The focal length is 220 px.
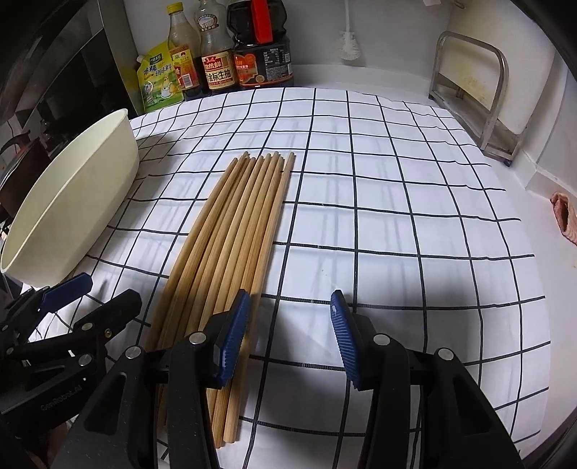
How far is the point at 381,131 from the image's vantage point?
0.221m

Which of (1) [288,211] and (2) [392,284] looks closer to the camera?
(2) [392,284]

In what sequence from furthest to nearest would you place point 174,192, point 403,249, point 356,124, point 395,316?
point 356,124, point 174,192, point 403,249, point 395,316

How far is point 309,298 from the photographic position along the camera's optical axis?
0.131 m

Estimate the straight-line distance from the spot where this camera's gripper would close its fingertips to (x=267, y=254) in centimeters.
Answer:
3.9

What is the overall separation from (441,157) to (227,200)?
223 mm

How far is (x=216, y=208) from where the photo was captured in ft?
0.569

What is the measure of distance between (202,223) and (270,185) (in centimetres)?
6.5

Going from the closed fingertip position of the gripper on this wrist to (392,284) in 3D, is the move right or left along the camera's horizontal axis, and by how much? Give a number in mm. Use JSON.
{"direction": "right", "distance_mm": 65}

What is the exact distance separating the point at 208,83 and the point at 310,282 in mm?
419

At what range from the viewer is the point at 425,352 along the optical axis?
102mm

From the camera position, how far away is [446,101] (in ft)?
0.851

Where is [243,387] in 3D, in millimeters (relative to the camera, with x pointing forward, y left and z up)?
(104, 25, -79)

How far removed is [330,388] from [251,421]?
0.156ft

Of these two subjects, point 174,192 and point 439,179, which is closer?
point 439,179

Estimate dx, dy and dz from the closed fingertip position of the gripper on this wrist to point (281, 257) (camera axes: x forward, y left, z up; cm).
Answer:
(1.8, 0.6, 2.9)

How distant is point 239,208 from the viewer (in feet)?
0.561

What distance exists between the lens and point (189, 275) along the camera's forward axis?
0.144 metres

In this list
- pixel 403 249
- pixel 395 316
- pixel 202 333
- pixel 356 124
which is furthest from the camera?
pixel 356 124

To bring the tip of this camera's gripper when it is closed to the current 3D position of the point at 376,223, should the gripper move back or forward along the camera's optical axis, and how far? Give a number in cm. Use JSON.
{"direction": "forward", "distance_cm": 2.6}

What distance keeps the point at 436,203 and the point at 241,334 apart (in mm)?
177

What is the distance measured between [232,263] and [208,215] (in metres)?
0.051

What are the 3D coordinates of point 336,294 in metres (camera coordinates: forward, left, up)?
(0.116, -0.025, -0.026)

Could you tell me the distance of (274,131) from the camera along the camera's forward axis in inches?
9.34

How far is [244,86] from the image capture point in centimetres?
30.7

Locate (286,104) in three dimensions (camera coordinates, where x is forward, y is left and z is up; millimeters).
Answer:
(264, 4, 197)
